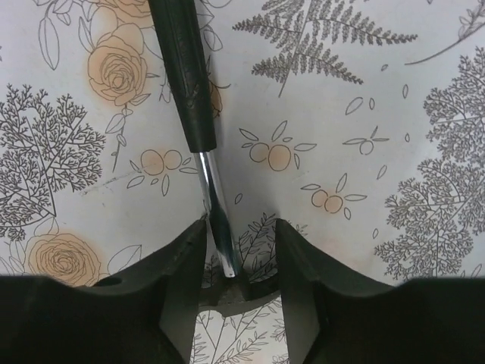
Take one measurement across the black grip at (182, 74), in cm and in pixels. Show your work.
Real size ≈ 1.6 cm
Edges: (167, 78), (205, 69)
Size in pixels = √((205 - 167)² + (78 - 69)²) = 39 px
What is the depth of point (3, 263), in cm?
15.9
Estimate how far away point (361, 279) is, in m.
0.074
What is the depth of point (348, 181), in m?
0.145
